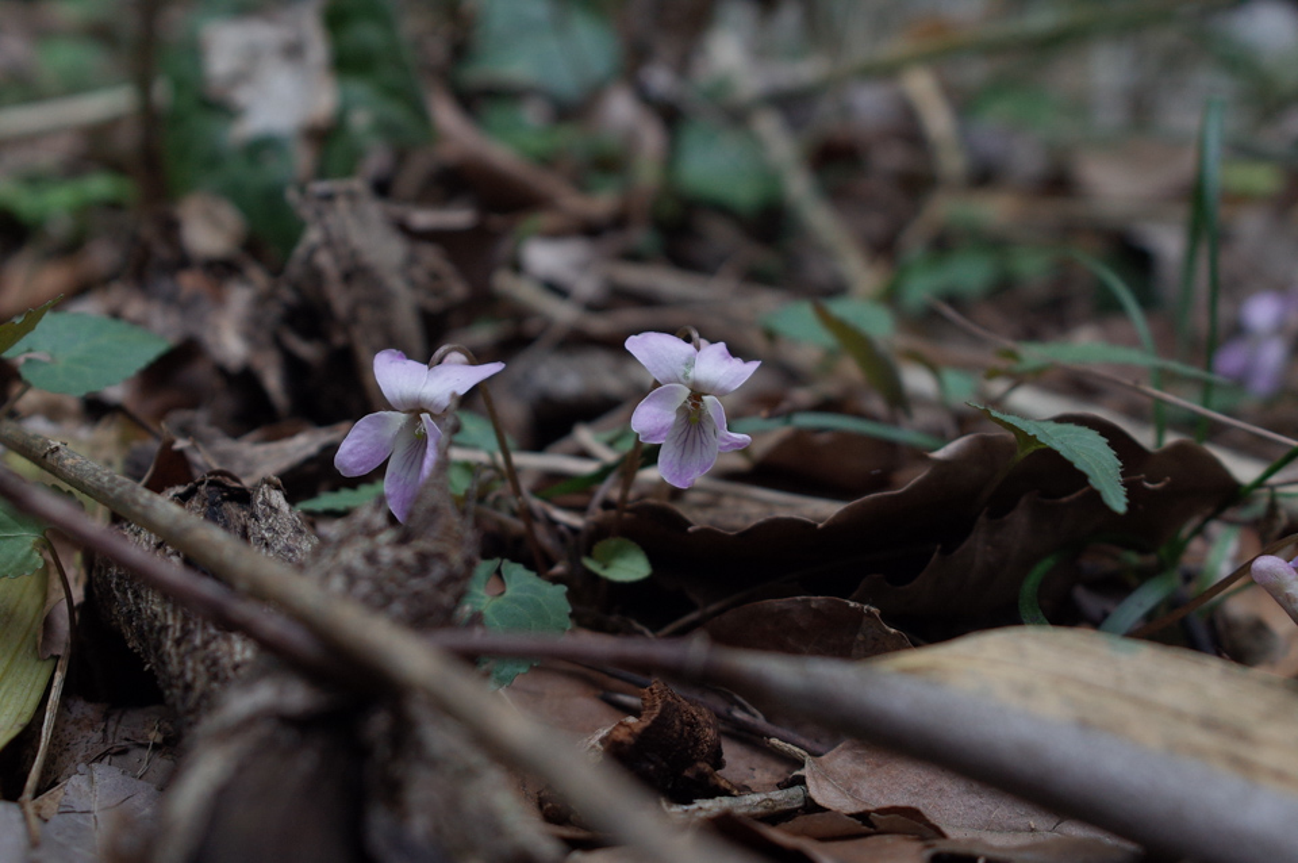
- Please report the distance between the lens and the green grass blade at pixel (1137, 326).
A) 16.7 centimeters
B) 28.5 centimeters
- A)
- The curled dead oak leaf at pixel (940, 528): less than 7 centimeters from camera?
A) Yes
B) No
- B)
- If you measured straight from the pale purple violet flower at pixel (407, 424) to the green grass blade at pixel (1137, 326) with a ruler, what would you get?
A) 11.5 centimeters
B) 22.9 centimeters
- A)
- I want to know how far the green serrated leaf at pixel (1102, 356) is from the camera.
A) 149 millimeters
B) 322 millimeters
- A)
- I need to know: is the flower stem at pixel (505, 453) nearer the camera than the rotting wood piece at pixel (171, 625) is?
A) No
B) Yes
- A)
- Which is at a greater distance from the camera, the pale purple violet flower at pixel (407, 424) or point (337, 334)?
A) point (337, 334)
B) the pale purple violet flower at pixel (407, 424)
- A)
